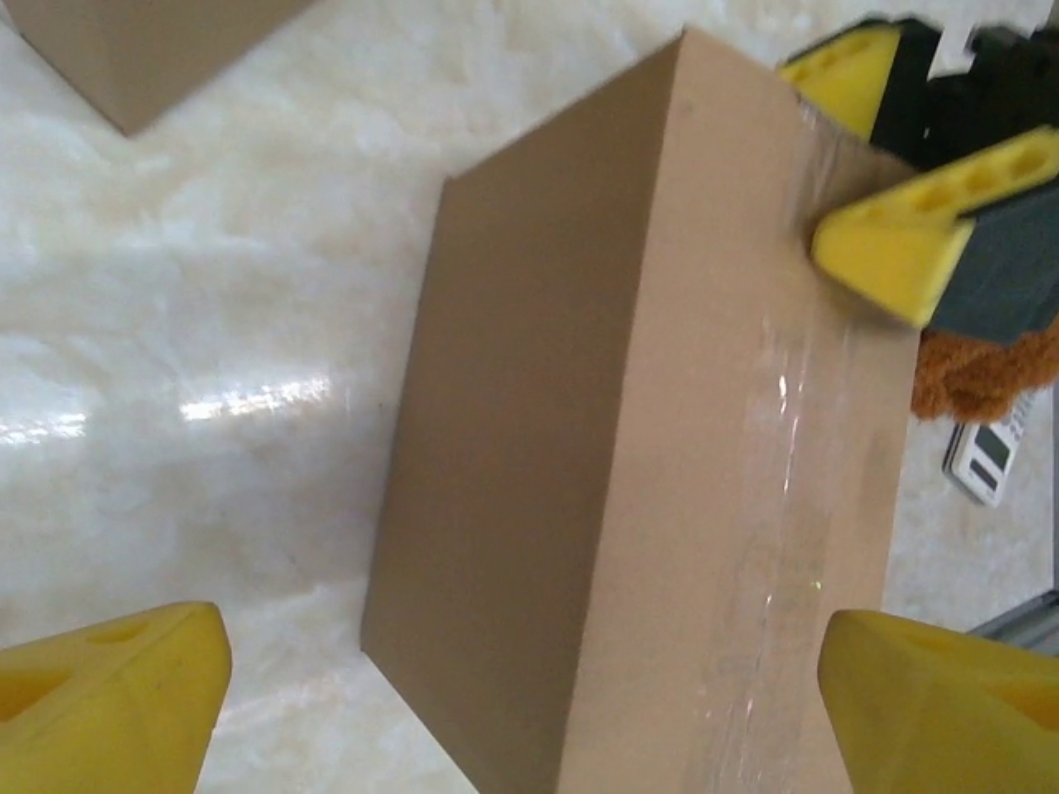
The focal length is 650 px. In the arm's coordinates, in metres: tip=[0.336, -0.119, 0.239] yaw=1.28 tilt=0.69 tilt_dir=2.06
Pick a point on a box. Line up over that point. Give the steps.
Box: at (641, 492)
Where the gripper would land: (266, 483)
Error right in the picture ≈ 0.069 m
Error up in the picture ≈ 0.011 m
Picture right, in the arm's axes = (cos(yaw), sin(yaw)) = (cos(1.28), sin(1.28)) = (0.287, 0.958)
Picture up, in the arm's axes = (-sin(yaw), cos(yaw)) = (-0.958, 0.287)
Move = error right · picture right + error up · picture up = 0.069 · (0.287, 0.958) + 0.011 · (-0.958, 0.287) = (0.009, 0.069) m
New position = tip + move = (0.336, -0.119) + (0.009, 0.069) = (0.345, -0.050) m
Length of the move = √(0.009² + 0.069²) = 0.070 m
Lined up already (within 0.02 m)? 0.070 ≥ 0.02, so no
